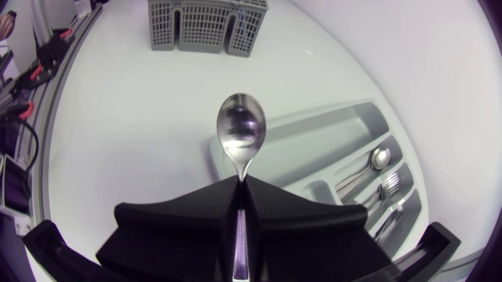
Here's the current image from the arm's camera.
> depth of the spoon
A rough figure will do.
around 9 cm
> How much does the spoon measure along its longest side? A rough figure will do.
around 5 cm
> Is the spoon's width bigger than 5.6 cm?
no
